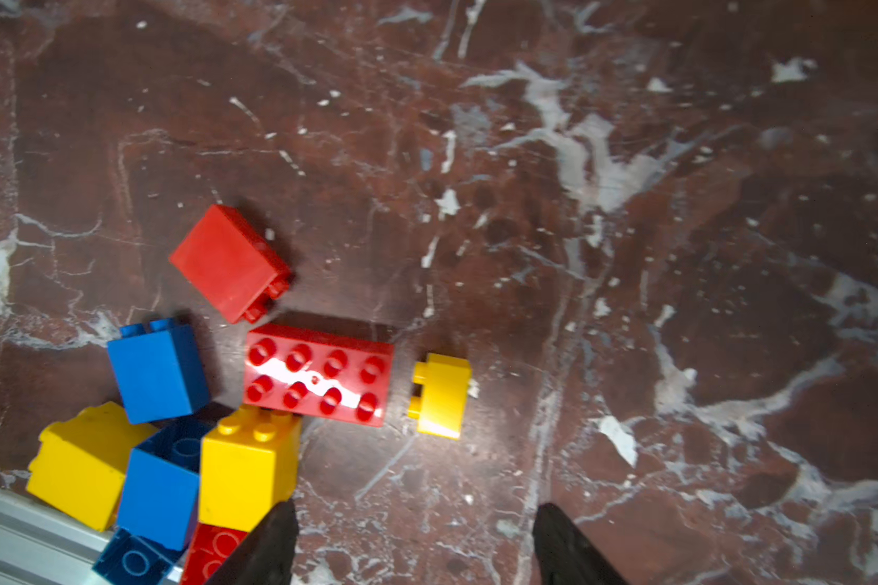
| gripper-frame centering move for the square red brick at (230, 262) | Left by 76 millimetres, up by 37 millimetres |
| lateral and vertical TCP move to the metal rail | Left by 233 millimetres, down by 103 millimetres |
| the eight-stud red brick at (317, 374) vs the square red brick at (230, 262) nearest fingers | The eight-stud red brick |
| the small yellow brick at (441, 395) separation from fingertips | 66 millimetres |
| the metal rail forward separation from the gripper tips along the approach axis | 72 millimetres |
